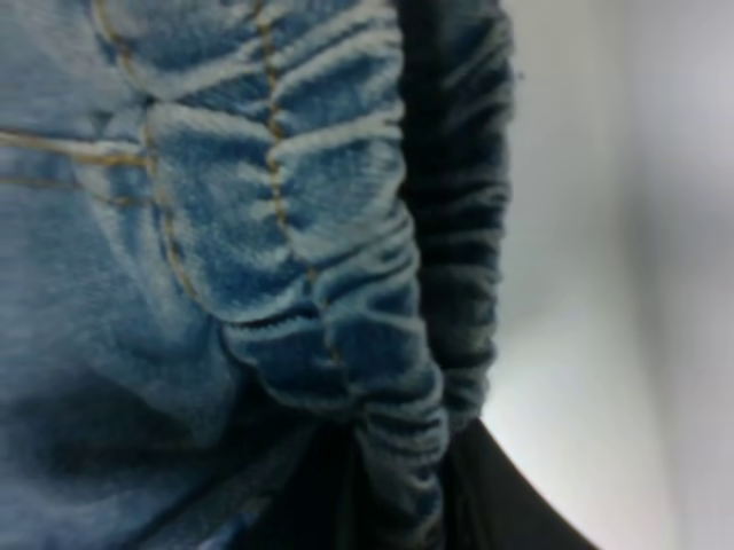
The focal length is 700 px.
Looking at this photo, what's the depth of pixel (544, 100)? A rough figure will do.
Looks like 22 centimetres.
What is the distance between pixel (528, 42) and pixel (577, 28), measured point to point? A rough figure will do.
Straight line: 2 centimetres.
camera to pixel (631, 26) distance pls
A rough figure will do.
Around 22 centimetres.
